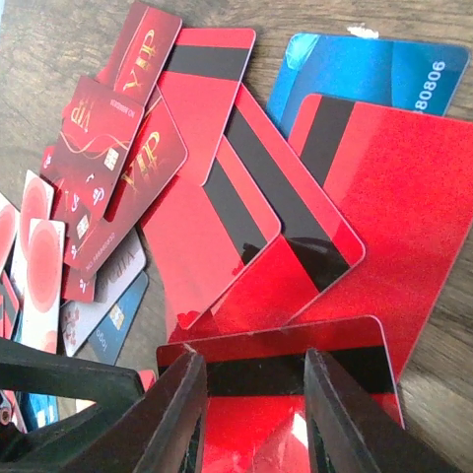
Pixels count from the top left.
Question: Which way is the blue card seen at <401, 74>, left or right of the gripper jaws? Use a full sentence.
Answer: Relative to the end effector, the blue card seen at <401, 74> falls on the right.

Question: How far must the end effector move forward until its tips are level with the red credit card seen at <407, 176>? Use a full sentence.
Answer: Ignoring sideways offset, the red credit card seen at <407, 176> is ahead of the fingertips along the gripper's pointing direction by 15 millimetres.

Question: left or right of the gripper, the red credit card seen at <407, 176>? Use a full sentence.
Answer: From the hand's current position, the red credit card seen at <407, 176> is to the right.

